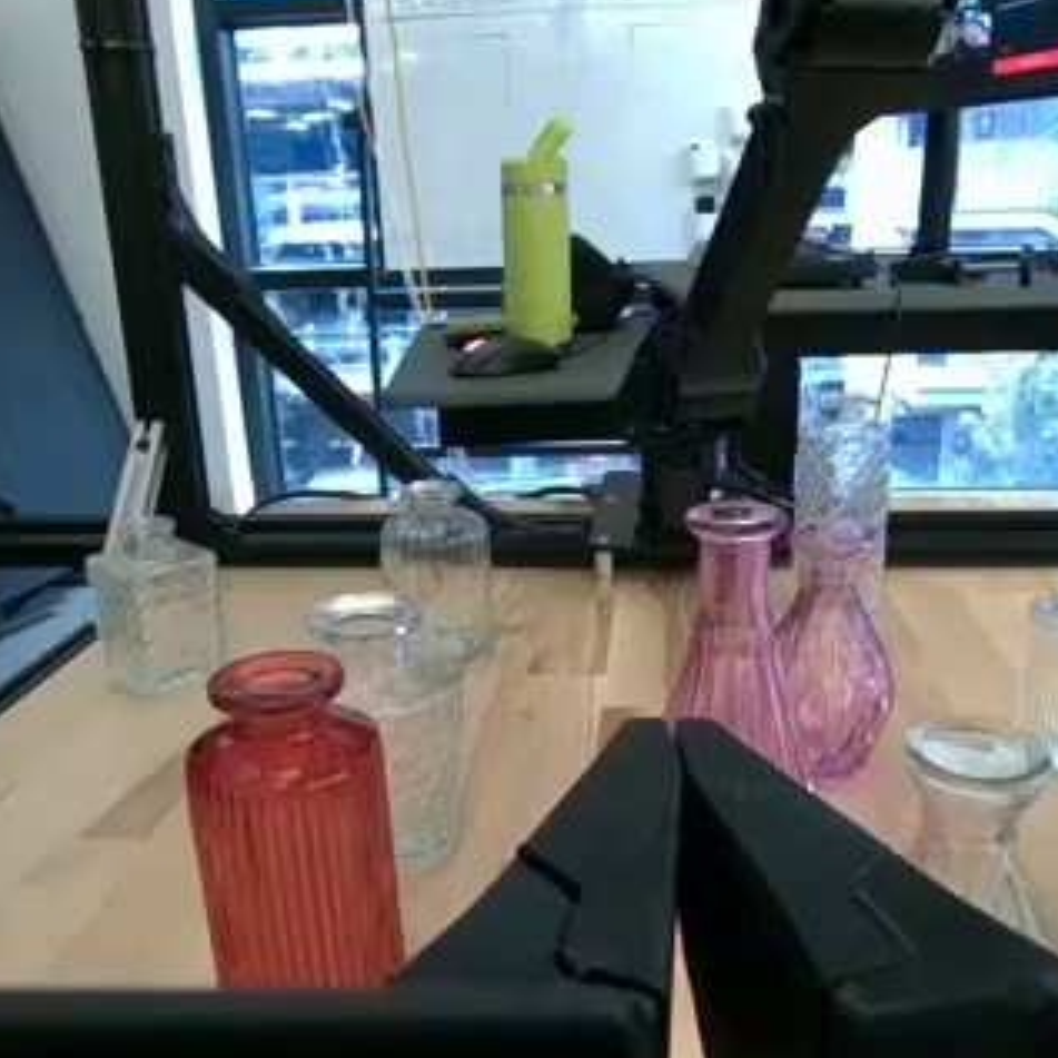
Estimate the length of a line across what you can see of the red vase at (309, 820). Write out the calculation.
Physical size ~ 4.8 cm
Opposite edges: (195, 834), (384, 812)
Apparent size = sqrt((384 - 195)**2 + (834 - 812)**2) = 190 px
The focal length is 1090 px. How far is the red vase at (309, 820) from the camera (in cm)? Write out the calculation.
Distance from the camera = focal length * physical size / apparent size = 1090 * 4.8 / 190 = 27.5 cm
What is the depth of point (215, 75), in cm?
343.0
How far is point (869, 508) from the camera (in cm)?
46.6
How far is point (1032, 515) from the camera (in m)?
0.81
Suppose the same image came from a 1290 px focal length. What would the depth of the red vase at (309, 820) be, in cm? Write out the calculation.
Distance from the camera = focal length * physical size / apparent size = 1290 * 4.8 / 190 = 32.6 cm
